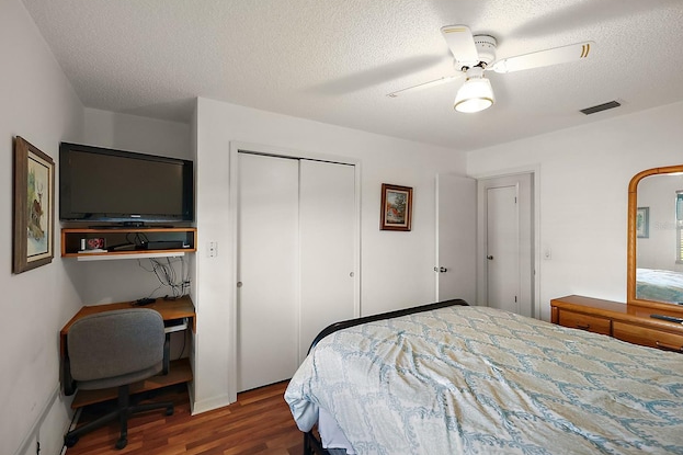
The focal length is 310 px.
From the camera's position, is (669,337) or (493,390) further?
(669,337)

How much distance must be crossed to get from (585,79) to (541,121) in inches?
34.0

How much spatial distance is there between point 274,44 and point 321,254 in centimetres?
184

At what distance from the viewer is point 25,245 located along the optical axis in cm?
139

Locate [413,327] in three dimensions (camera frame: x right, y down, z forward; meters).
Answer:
(0.46, 0.64, 1.97)

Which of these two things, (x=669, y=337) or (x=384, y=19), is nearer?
(x=384, y=19)

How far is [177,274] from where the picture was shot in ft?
9.60

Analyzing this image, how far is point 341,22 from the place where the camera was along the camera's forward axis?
4.81 feet

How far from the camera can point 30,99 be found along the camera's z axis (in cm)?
147

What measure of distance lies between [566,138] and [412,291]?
7.25ft

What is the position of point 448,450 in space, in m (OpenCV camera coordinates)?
(0.35, 0.71, 0.99)

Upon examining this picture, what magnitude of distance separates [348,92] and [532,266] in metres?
2.79

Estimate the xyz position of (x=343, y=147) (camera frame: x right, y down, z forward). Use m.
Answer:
(0.02, -0.80, 3.07)

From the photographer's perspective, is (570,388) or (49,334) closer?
(570,388)

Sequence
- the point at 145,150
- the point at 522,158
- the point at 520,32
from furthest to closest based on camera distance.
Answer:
1. the point at 522,158
2. the point at 145,150
3. the point at 520,32

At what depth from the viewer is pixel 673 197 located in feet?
7.96

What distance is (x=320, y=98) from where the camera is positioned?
2.35 m

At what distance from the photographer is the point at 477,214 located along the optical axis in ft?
13.0

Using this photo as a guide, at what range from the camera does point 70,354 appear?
186cm

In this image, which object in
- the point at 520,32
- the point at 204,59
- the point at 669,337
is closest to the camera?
the point at 520,32

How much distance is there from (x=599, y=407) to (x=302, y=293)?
7.22ft

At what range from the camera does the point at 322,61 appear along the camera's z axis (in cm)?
182

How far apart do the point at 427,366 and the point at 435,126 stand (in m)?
2.32
